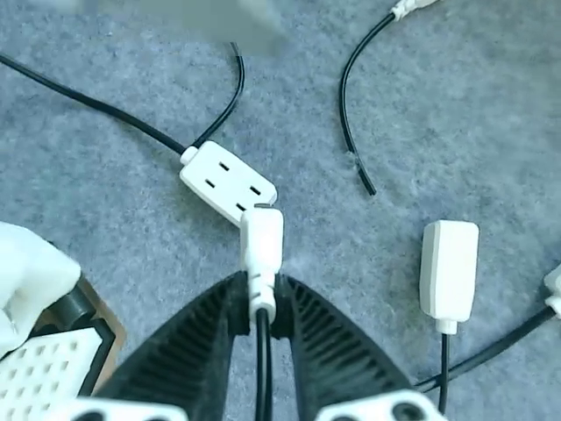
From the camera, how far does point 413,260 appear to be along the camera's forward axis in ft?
0.723

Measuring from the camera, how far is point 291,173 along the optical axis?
23.2 centimetres

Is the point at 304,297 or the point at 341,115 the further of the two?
the point at 341,115

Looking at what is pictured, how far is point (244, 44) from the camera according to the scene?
250mm

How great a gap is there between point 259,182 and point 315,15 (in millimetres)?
121

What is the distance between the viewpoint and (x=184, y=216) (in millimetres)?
230

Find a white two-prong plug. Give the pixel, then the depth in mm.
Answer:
[261,241], 131 mm

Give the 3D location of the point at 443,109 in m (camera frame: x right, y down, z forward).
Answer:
(0.092, -0.061, 0.238)

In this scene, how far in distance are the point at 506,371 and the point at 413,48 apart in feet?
0.632

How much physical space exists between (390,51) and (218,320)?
20.8cm

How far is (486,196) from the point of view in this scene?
226mm

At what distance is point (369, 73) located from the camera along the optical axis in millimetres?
244

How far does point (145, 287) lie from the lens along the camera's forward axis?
0.221 m

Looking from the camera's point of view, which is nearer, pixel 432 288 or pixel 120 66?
pixel 432 288

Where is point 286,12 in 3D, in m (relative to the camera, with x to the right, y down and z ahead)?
(-0.003, -0.127, 0.254)

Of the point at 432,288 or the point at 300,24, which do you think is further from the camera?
the point at 300,24

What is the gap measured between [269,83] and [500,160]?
0.473 ft

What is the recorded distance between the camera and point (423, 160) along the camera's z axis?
0.232 m
